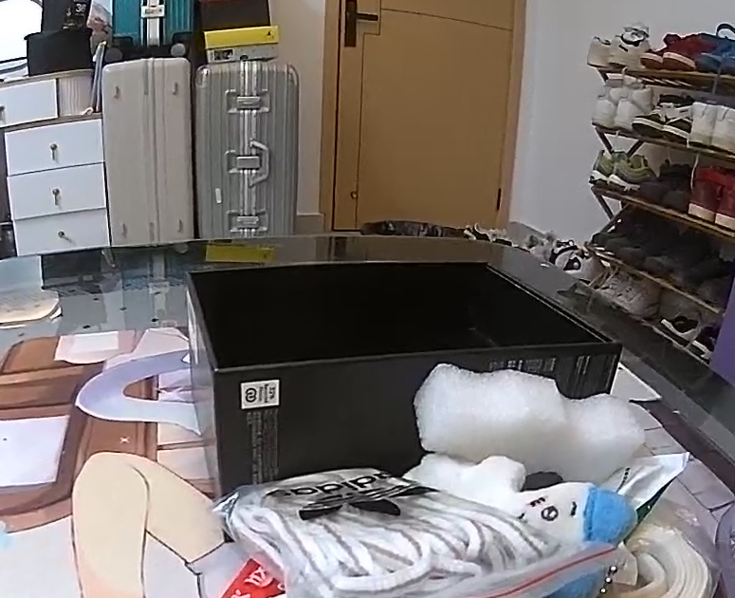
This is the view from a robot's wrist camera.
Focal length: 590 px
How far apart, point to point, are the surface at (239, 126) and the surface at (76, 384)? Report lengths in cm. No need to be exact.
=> 171 cm.
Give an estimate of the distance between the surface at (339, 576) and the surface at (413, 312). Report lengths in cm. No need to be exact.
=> 23 cm.
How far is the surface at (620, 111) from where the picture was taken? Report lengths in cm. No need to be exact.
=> 168 cm.
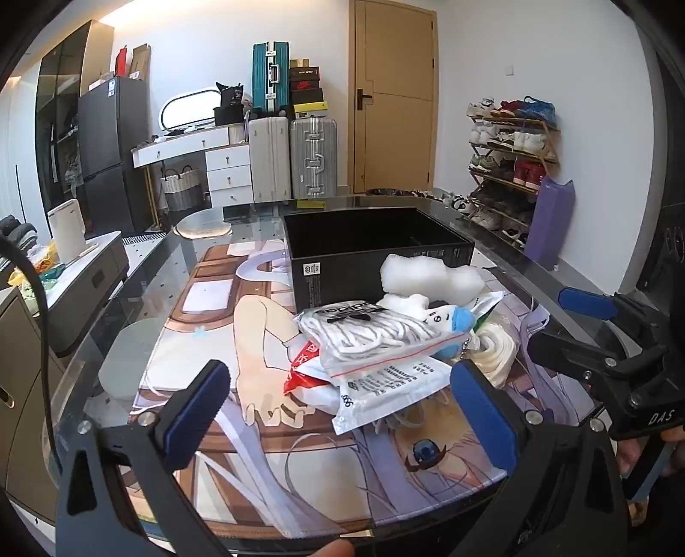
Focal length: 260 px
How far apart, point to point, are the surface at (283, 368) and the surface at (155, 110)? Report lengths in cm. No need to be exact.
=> 268 cm.
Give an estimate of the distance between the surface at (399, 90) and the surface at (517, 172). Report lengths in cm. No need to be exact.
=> 149 cm.
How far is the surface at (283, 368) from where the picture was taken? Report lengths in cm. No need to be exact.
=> 20 cm.
